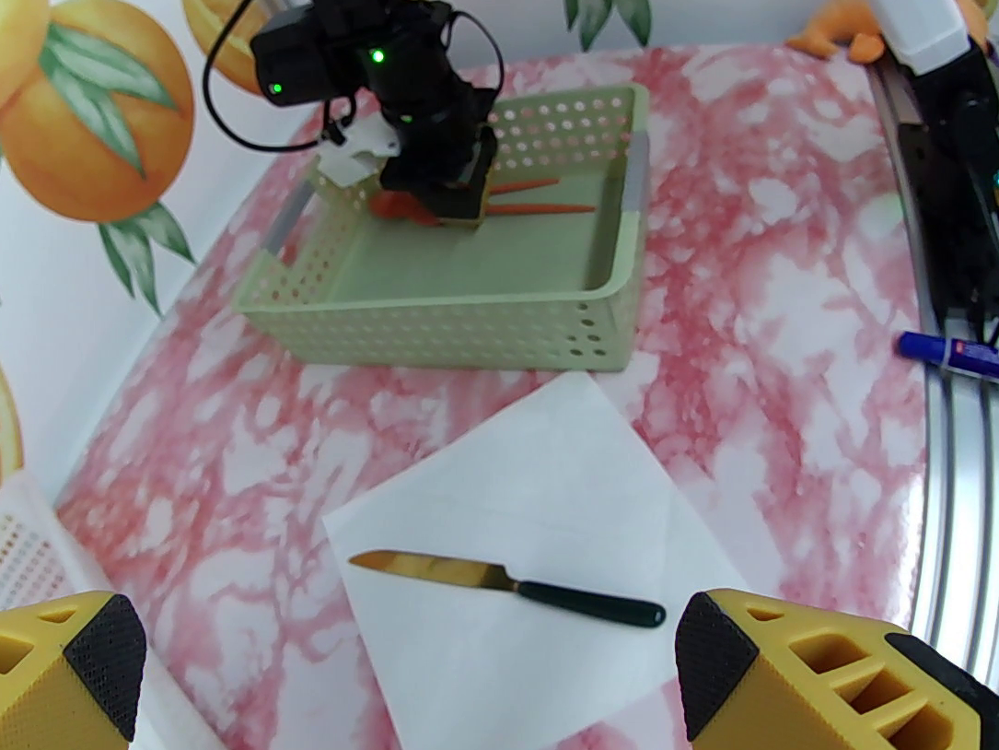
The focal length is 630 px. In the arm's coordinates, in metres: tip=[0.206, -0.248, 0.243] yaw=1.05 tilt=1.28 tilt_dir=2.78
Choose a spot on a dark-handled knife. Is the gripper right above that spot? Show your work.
Dark-handled knife: pixel (456, 571)
Going straight down, the gripper lands at: (605, 719)
Error right in the picture ~ -0.071 m
Error up in the picture ~ 0.102 m
Picture right, in the arm's axes = (cos(yaw), sin(yaw)) = (cos(1.05), sin(1.05)) = (0.498, 0.867)
Picture up, in the arm's axes = (-sin(yaw), cos(yaw)) = (-0.867, 0.498)
Move = error right * picture right + error up * picture up = -0.071 * (0.498, 0.867) + 0.102 * (-0.867, 0.498) = (-0.124, -0.011) m
New position = tip + move = (0.206, -0.248) + (-0.124, -0.011) = (0.082, -0.259) m
Length of the move = sqrt((-0.124)**2 + (-0.011)**2) = 0.124 m
Lined up (within 0.02 m)? 0.124 >= 0.02, so no
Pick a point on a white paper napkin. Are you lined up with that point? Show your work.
White paper napkin: pixel (554, 490)
Going straight down, the gripper lands at: (605, 719)
Error right in the picture ~ -0.008 m
Error up in the picture ~ 0.138 m
Picture right, in the arm's axes = (cos(yaw), sin(yaw)) = (cos(1.05), sin(1.05)) = (0.498, 0.867)
Picture up, in the arm's axes = (-sin(yaw), cos(yaw)) = (-0.867, 0.498)
Move = error right * picture right + error up * picture up = -0.008 * (0.498, 0.867) + 0.138 * (-0.867, 0.498) = (-0.124, 0.062) m
New position = tip + move = (0.206, -0.248) + (-0.124, 0.062) = (0.082, -0.186) m
Length of the move = sqrt((-0.124)**2 + 0.062**2) = 0.139 m
Lined up (within 0.02 m)? 0.139 >= 0.02, so no
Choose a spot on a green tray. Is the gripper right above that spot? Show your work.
Green tray: pixel (489, 310)
Going straight down, the gripper lands at: (605, 719)
Error right in the picture ~ -0.013 m
Error up in the picture ~ 0.221 m
Picture right, in the arm's axes = (cos(yaw), sin(yaw)) = (cos(1.05), sin(1.05)) = (0.498, 0.867)
Picture up, in the arm's axes = (-sin(yaw), cos(yaw)) = (-0.867, 0.498)
Move = error right * picture right + error up * picture up = -0.013 * (0.498, 0.867) + 0.221 * (-0.867, 0.498) = (-0.198, 0.099) m
New position = tip + move = (0.206, -0.248) + (-0.198, 0.099) = (0.008, -0.149) m
Length of the move = sqrt((-0.198)**2 + 0.099**2) = 0.221 m
Lined up (within 0.02 m)? 0.221 >= 0.02, so no
